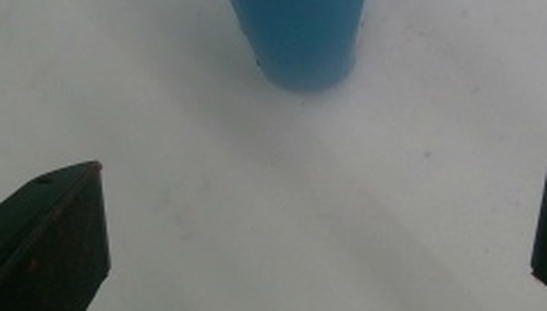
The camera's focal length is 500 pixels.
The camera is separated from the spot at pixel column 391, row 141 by 23 cm.
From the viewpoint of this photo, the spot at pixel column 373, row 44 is 23 cm away.
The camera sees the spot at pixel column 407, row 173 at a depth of 23 cm.
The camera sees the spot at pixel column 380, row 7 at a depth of 23 cm.
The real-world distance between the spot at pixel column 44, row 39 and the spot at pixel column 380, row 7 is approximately 17 cm.
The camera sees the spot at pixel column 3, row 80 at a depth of 26 cm.
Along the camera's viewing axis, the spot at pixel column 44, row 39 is 26 cm out.
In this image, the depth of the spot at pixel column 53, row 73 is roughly 26 cm.
